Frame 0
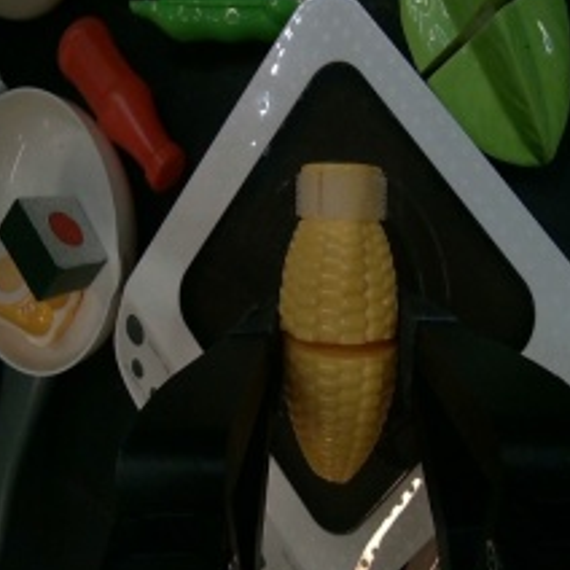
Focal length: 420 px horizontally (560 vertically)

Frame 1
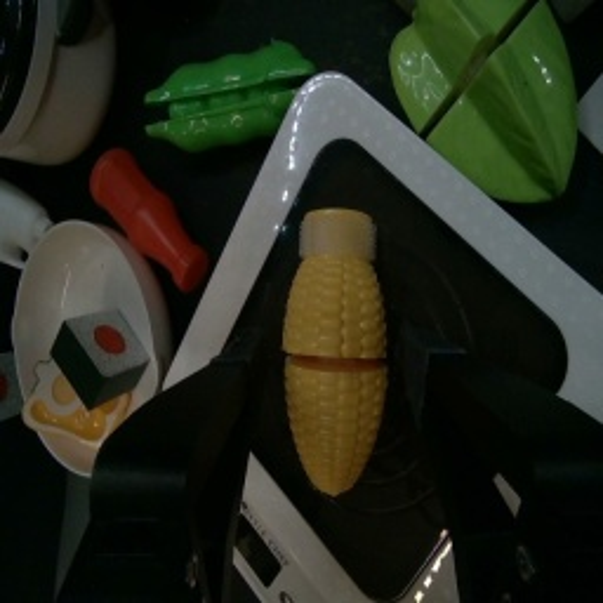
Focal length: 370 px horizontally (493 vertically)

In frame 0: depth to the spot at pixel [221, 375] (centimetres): 9.3
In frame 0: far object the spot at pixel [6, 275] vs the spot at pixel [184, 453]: spot at pixel [6, 275]
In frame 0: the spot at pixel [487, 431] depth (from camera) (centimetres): 7.5
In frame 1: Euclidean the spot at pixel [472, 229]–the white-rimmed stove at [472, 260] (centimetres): 0.8
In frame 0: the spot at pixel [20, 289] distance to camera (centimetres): 23.1
